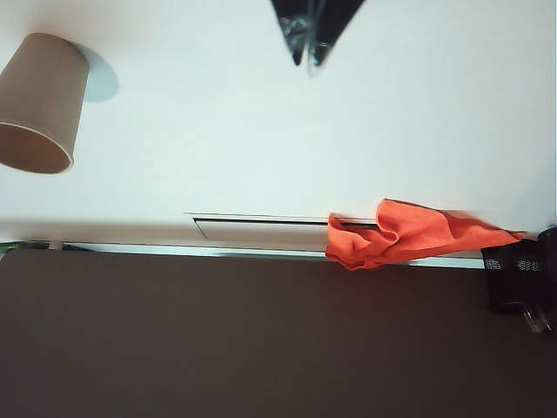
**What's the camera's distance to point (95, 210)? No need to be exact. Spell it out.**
Twenty-five inches.

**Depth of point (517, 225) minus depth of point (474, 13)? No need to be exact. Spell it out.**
Twelve inches.

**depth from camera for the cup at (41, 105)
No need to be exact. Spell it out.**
Eleven inches.

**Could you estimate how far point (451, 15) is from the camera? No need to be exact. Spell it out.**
Eleven inches.

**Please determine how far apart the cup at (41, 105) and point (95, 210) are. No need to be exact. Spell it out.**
Fifteen inches.

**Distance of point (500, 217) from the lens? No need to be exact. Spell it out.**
Twenty-two inches.

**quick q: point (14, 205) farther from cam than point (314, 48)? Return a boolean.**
True

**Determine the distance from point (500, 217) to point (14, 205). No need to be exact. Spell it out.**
Twenty-nine inches.

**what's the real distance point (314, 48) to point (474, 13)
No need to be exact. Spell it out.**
Four inches.

